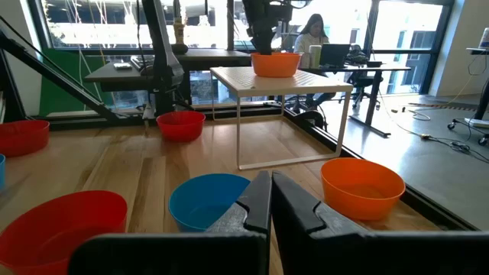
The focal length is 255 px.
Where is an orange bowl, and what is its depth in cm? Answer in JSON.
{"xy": [361, 185], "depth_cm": 42.1}
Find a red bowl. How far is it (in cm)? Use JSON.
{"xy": [64, 226], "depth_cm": 31.8}
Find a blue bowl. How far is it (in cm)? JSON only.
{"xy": [208, 200], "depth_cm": 37.5}
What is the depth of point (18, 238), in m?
0.273
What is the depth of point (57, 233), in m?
0.312
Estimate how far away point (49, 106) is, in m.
2.586
